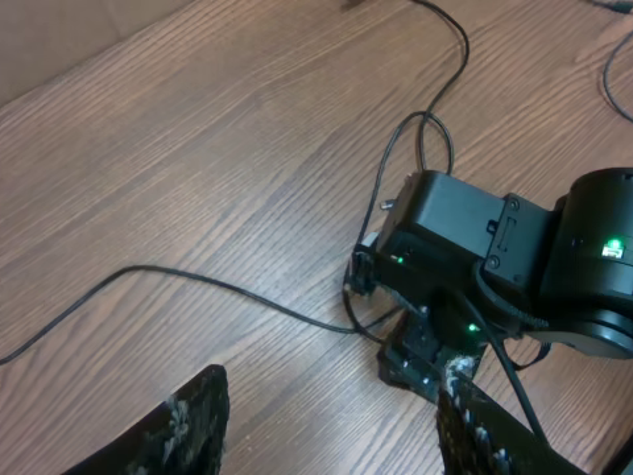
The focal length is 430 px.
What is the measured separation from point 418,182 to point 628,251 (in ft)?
0.355

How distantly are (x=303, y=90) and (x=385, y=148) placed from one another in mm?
127

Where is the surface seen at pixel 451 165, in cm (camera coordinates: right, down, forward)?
(17.0, -9.0, 52.8)

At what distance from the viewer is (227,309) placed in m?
0.463

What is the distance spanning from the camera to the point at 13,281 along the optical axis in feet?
1.492

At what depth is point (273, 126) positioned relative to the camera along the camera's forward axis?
52.6cm

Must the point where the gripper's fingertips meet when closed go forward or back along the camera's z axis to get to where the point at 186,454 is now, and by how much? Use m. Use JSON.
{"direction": "back", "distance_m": 0.023}

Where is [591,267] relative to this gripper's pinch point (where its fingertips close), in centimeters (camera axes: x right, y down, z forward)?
(12.0, -2.0, 9.1)

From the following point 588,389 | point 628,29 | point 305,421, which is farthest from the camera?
point 628,29

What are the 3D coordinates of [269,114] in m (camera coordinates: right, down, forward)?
(-0.057, -0.151, 0.530)

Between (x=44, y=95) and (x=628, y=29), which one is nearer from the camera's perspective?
(x=44, y=95)

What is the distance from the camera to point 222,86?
53.4 centimetres

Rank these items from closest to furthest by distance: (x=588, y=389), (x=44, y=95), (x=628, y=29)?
(x=588, y=389)
(x=44, y=95)
(x=628, y=29)

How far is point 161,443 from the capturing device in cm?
6.3

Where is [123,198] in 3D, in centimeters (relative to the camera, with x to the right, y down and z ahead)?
(-21.4, -4.3, 48.7)

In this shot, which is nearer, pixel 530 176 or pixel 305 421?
pixel 305 421

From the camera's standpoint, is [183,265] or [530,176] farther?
[530,176]

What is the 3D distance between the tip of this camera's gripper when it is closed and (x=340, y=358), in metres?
0.376

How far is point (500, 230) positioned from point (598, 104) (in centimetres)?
48.5

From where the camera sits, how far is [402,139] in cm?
53.5

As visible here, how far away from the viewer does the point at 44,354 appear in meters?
0.438

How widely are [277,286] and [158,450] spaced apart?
413mm

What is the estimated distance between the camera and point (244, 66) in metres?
0.545

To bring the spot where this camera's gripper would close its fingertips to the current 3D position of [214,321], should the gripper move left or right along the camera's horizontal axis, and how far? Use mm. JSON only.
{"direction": "left", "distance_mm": 112}

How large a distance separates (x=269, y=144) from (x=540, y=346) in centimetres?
39.4

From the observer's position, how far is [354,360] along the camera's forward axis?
1.504 feet

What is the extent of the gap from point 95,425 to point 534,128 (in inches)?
24.31
